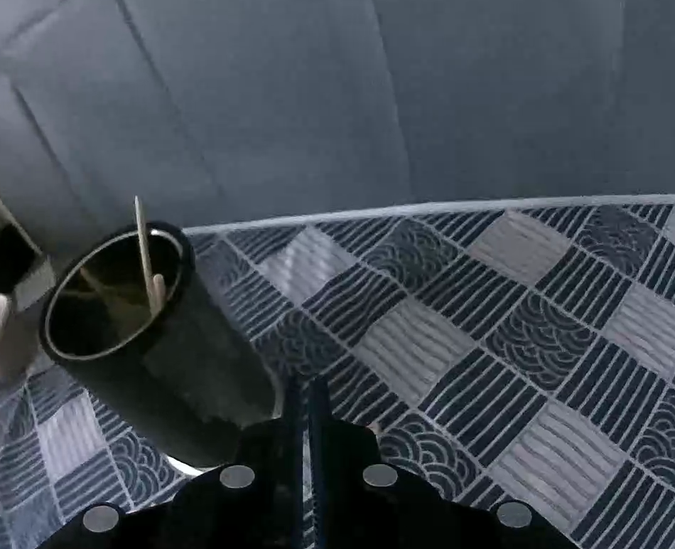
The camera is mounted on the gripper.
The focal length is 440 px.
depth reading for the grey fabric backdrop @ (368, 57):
33.2 centimetres
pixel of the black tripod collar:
not visible
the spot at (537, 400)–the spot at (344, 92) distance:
29.7 centimetres
